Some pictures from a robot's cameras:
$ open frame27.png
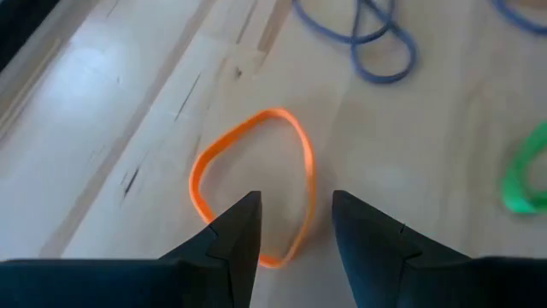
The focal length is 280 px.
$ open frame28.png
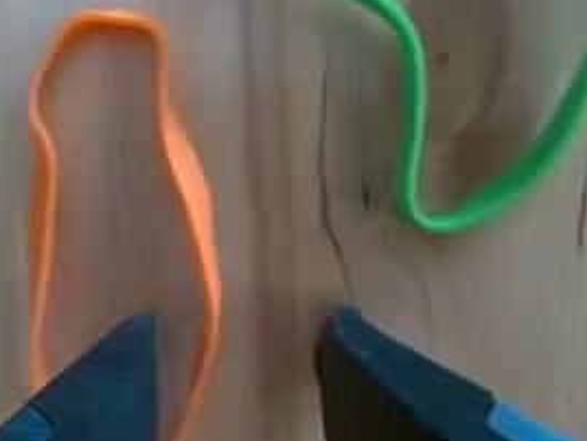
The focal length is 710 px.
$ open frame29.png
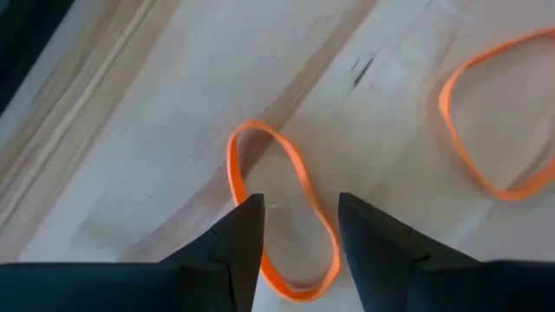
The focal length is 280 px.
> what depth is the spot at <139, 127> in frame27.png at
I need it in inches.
about 5.3 inches
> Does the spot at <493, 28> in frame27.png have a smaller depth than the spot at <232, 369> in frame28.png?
no
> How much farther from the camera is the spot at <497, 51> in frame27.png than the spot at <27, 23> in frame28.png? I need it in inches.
1.2 inches
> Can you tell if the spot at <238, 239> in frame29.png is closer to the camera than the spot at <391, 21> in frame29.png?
yes
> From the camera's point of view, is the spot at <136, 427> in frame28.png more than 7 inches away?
no
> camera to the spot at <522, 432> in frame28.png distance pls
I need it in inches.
about 2.8 inches
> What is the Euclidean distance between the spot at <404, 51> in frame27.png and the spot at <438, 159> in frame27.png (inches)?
about 2.2 inches
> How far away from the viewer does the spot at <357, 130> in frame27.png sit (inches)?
about 4.9 inches
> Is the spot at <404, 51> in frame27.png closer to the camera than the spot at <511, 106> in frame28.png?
no
